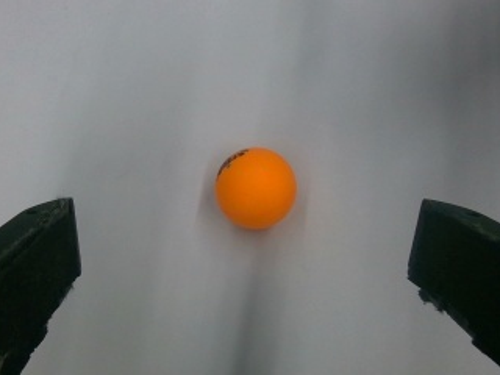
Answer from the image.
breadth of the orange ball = 3.8 centimeters.
